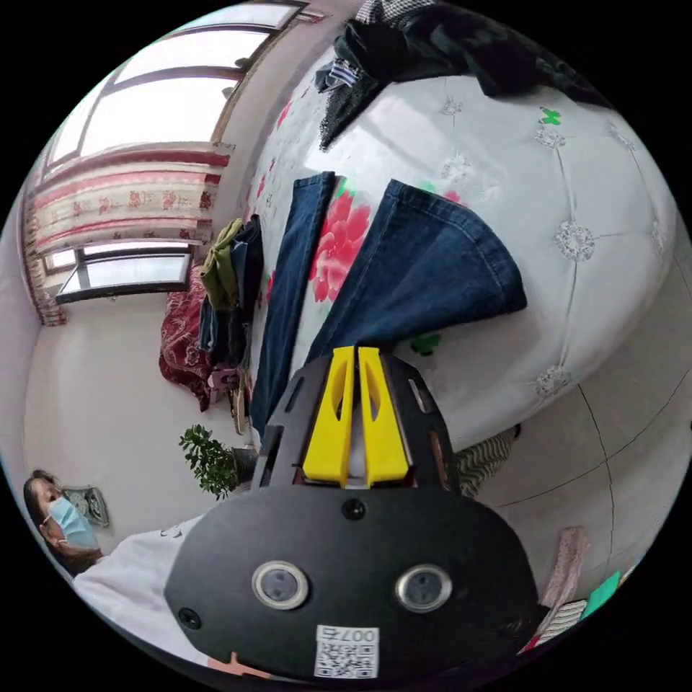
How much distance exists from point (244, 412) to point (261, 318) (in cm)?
69.5

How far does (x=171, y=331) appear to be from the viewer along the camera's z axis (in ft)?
3.884

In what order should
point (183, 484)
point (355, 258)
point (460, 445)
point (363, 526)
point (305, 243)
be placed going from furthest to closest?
point (183, 484)
point (305, 243)
point (355, 258)
point (460, 445)
point (363, 526)

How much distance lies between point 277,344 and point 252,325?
0.432 m

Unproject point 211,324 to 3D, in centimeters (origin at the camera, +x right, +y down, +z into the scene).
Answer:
(-65.6, -13.6, 86.4)

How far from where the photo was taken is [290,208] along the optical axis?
0.470m

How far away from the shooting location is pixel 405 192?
0.185 metres

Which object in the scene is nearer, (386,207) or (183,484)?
(386,207)

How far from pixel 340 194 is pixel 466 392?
378 millimetres

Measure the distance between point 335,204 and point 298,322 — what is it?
0.274 metres

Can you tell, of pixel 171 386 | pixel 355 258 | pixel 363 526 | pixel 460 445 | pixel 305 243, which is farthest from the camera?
pixel 171 386

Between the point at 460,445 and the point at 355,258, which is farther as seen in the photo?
the point at 355,258

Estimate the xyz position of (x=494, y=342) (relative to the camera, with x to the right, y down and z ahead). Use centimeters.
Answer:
(13.6, -0.9, 15.5)

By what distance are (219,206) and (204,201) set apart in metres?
0.145

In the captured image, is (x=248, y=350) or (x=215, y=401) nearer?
(x=248, y=350)

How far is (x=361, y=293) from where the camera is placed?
0.911 ft

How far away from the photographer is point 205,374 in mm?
1272

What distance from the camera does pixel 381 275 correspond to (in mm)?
245

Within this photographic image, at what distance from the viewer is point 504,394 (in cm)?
15.1

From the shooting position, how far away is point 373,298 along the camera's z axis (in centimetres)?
26.3

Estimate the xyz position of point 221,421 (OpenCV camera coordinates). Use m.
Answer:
(-0.942, 0.525, 1.328)

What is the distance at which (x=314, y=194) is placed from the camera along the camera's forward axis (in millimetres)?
371

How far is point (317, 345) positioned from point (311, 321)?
0.074m
